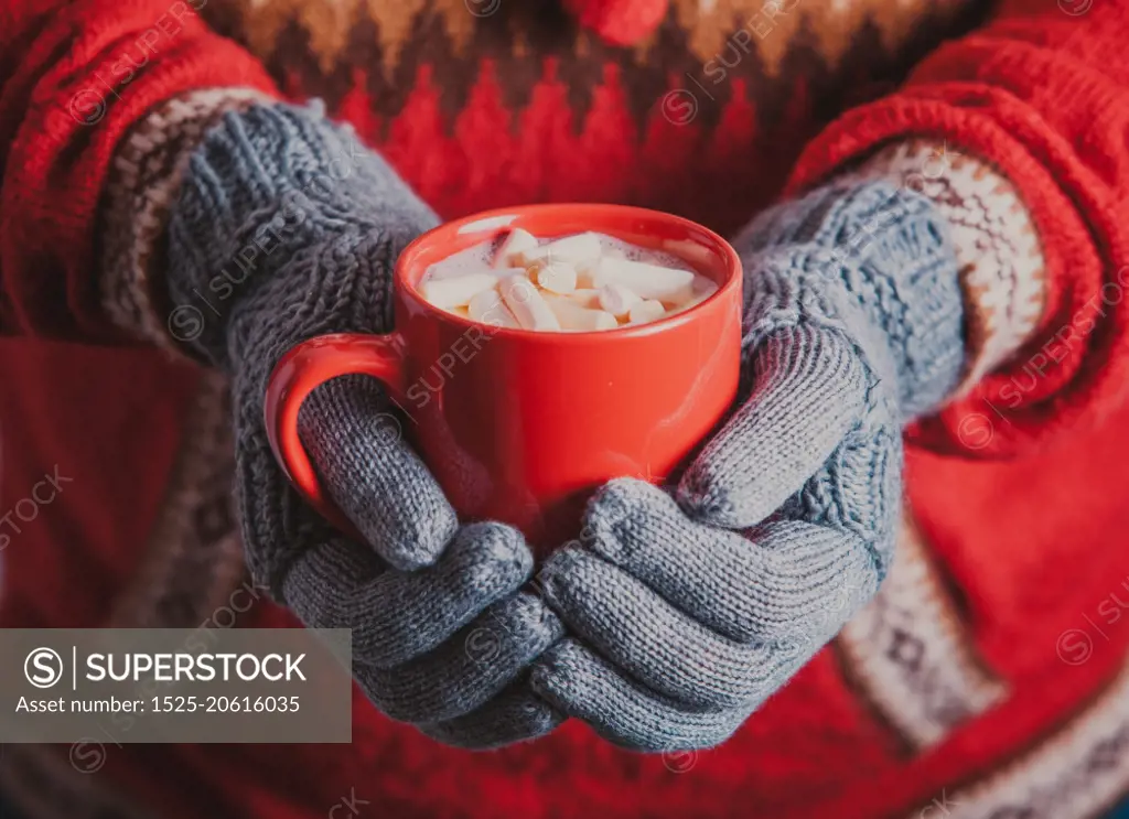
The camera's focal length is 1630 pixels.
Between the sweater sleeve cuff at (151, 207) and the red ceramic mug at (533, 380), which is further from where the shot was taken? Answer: The sweater sleeve cuff
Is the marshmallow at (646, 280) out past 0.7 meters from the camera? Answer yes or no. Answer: No
